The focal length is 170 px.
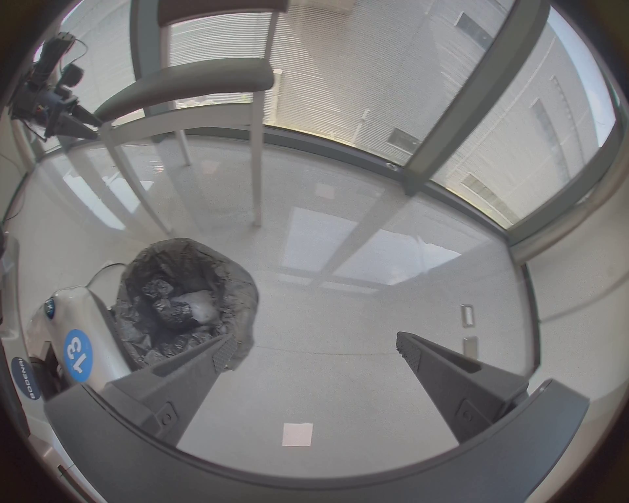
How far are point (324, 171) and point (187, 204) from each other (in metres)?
0.623

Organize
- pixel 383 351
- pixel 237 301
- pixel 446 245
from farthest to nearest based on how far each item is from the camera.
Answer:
1. pixel 446 245
2. pixel 383 351
3. pixel 237 301

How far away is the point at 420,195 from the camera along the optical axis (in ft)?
2.969

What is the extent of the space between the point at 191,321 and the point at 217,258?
14.9 centimetres

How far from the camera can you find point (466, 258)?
77.6 centimetres

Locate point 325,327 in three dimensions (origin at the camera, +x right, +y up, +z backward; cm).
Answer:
(3.7, -22.4, -47.8)

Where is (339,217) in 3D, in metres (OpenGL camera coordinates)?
(0.105, 0.138, -0.668)

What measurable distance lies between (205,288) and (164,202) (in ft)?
1.651

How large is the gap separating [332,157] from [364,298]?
708 millimetres

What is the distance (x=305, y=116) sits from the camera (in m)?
0.698

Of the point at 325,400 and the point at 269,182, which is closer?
the point at 325,400

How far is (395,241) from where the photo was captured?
0.685m

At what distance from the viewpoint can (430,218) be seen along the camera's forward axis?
2.725 feet

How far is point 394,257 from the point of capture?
64.6cm

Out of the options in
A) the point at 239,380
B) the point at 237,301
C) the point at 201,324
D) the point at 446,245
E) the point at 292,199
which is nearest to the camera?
the point at 237,301

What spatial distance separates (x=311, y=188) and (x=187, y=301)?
614 mm

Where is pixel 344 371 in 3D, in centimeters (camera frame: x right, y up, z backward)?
(9.2, -35.1, -43.0)

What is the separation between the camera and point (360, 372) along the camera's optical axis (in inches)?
17.16

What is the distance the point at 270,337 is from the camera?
1.425 ft

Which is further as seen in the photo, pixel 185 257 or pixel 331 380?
pixel 331 380

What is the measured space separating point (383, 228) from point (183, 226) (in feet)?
2.582

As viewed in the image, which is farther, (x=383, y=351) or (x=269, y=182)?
(x=269, y=182)

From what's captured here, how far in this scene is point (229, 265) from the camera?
25.9 cm
